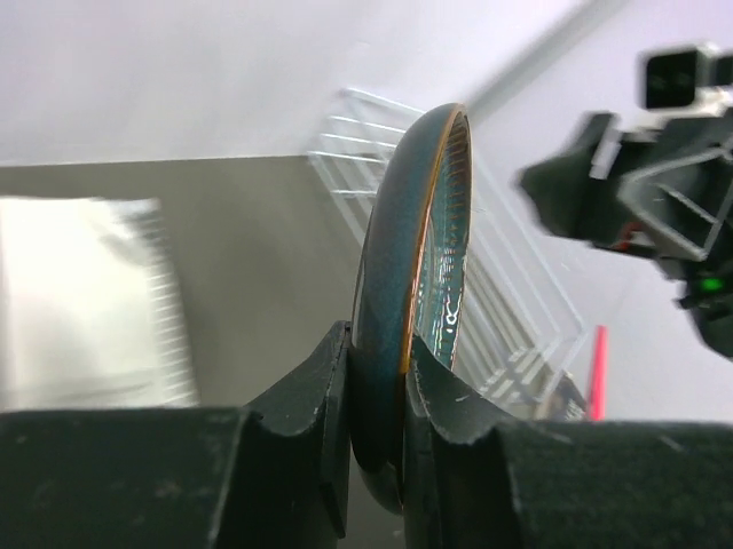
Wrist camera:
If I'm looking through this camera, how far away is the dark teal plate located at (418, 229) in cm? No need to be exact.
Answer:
10
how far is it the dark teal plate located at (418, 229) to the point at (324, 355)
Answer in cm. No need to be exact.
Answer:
4
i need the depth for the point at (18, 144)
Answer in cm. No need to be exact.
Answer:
30
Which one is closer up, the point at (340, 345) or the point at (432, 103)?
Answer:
point at (340, 345)
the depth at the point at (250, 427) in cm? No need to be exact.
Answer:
4
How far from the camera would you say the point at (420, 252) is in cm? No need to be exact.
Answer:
10
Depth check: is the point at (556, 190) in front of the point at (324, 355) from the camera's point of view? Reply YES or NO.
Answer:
NO
